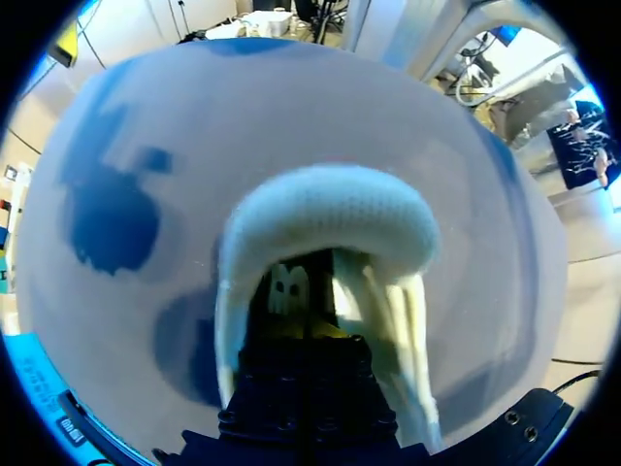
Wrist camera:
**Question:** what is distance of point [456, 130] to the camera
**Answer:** approx. 192 mm

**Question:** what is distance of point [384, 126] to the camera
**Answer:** approx. 175 mm

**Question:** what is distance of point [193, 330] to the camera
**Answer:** approx. 127 mm

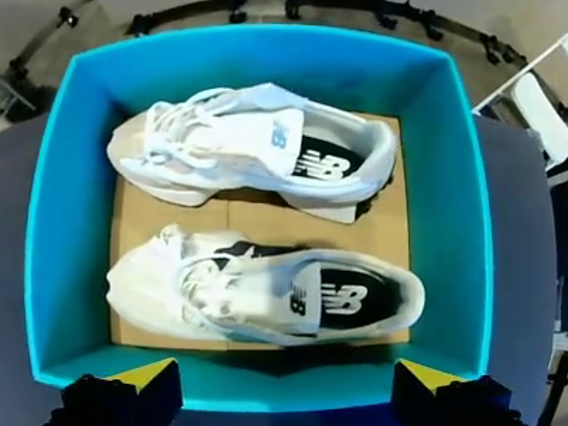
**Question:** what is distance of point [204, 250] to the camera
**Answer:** approx. 256 mm

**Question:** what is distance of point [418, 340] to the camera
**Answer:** approx. 282 mm

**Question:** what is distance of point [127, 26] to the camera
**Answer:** approx. 1282 mm

